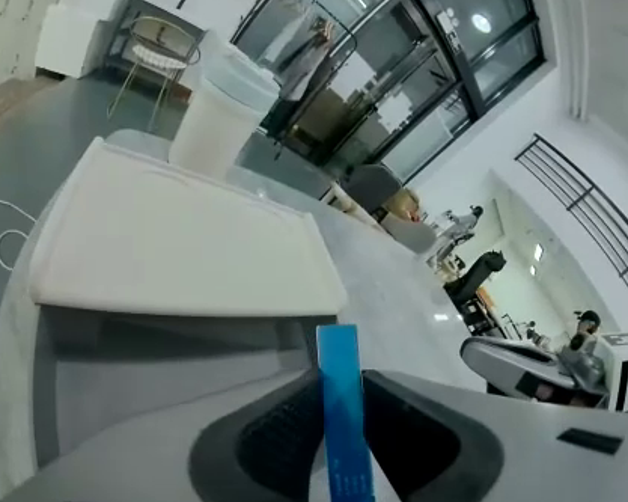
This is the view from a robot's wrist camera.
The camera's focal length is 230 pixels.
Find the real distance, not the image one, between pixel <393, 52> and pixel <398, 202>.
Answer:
About 2.26m, straight-line.
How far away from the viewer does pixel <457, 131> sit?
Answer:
Looks like 3.39m.
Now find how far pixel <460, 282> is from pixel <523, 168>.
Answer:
Somewhere around 3.92m.
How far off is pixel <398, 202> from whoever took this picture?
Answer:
Around 3.65m.
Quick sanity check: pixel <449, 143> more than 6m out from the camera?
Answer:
nope
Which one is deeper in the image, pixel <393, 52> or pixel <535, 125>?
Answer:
Pixel <535, 125> is the more distant one.
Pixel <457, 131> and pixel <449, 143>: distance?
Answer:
It's about 0.27m.
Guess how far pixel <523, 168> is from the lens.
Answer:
Looks like 3.39m.
